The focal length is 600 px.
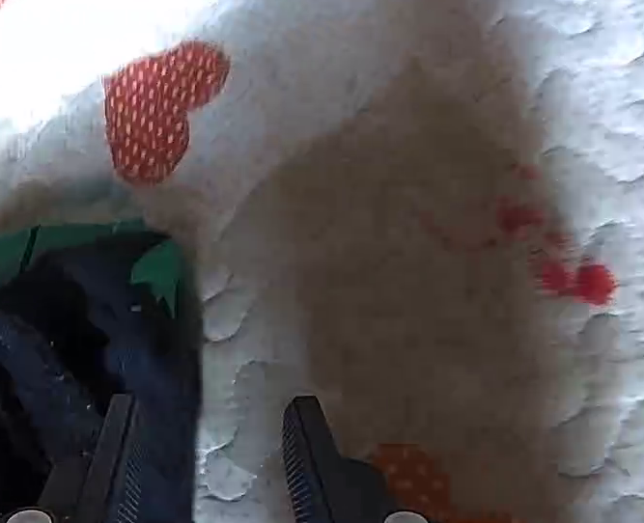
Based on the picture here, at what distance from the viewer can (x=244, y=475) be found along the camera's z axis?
6.07 inches

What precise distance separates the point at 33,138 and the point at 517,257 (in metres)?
0.198

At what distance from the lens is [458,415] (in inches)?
5.62

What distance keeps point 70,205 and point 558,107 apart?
173mm

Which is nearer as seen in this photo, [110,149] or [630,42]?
[630,42]

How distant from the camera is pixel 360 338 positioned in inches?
6.16

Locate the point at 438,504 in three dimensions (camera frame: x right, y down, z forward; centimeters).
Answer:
(3.1, 6.0, 13.7)

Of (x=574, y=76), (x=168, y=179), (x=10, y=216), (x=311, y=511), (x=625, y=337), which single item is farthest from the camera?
(x=10, y=216)

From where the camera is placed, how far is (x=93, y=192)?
207 millimetres

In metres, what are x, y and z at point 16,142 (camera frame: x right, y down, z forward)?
(-0.133, -0.053, 0.232)

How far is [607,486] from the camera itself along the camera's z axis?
12.5 centimetres

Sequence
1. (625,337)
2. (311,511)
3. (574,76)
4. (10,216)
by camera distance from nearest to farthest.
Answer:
(311,511) → (625,337) → (574,76) → (10,216)

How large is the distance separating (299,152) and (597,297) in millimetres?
97

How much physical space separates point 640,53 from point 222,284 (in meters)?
0.144

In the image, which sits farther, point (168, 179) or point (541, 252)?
point (168, 179)

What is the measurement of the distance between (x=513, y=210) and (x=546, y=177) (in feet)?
0.044

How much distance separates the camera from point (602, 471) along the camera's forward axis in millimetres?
126

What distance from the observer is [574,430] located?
0.132m

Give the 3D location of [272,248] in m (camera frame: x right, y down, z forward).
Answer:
(-0.014, -0.004, 0.173)

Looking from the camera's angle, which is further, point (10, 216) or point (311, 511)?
point (10, 216)

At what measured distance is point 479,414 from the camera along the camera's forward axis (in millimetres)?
141

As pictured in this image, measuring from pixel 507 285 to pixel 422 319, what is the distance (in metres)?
0.024

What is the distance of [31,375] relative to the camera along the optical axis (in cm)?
12.8
